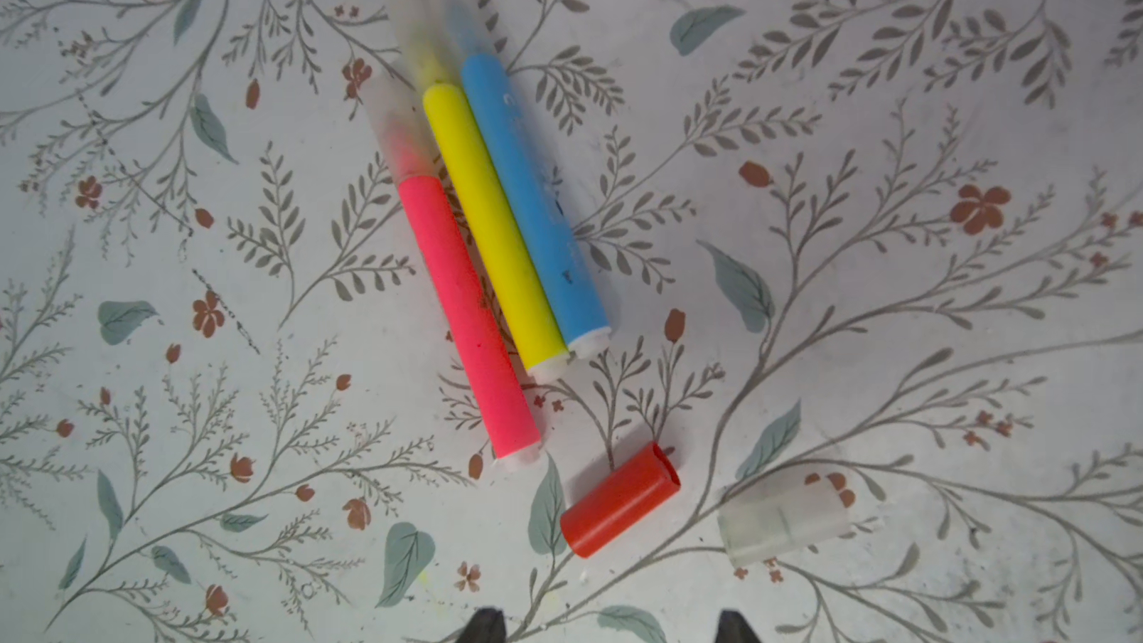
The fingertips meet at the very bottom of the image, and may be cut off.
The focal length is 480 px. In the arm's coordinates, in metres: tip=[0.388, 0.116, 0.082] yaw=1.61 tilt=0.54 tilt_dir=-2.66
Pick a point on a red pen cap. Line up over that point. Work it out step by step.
Red pen cap: pixel (644, 482)
Going straight down, the gripper lands at: (653, 531)
Gap right in the image ~ 0.000 m
Gap up in the image ~ 0.018 m
Image right, in the arm's axes = (cos(yaw), sin(yaw)) = (cos(1.61), sin(1.61)) = (-0.039, 0.999)
Image up, in the arm's axes = (-sin(yaw), cos(yaw)) = (-0.999, -0.039)
Move = gap right * image right + gap up * image up = 0.000 * (-0.039, 0.999) + 0.018 * (-0.999, -0.039) = (-0.018, -0.001) m
Goal = tip + move = (0.388, 0.116) + (-0.018, -0.001) = (0.370, 0.115) m
Length of the move = sqrt((-0.018)**2 + (-0.001)**2) = 0.018 m
Lined up already (within 0.02 m)? 0.018 < 0.02, so yes
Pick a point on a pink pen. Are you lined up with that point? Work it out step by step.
Pink pen: pixel (393, 109)
Going straight down, the gripper lands at: (653, 531)
Gap right in the image ~ -0.091 m
Gap up in the image ~ 0.138 m
Image right, in the arm's axes = (cos(yaw), sin(yaw)) = (cos(1.61), sin(1.61)) = (-0.039, 0.999)
Image up, in the arm's axes = (-sin(yaw), cos(yaw)) = (-0.999, -0.039)
Move = gap right * image right + gap up * image up = -0.091 * (-0.039, 0.999) + 0.138 * (-0.999, -0.039) = (-0.134, -0.096) m
Goal = tip + move = (0.388, 0.116) + (-0.134, -0.096) = (0.254, 0.020) m
Length of the move = sqrt((-0.134)**2 + (-0.096)**2) = 0.165 m
Lined up (within 0.02 m)? 0.165 >= 0.02, so no
